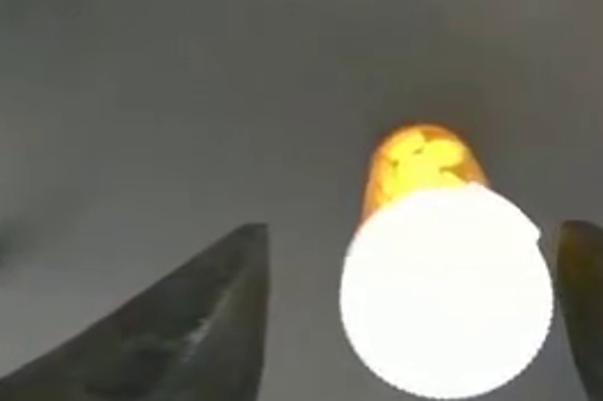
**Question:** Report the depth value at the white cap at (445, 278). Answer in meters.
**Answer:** It's roughly 0.089 meters from the lens.

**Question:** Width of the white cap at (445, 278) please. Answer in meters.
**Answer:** Looks like 0.025 meters.

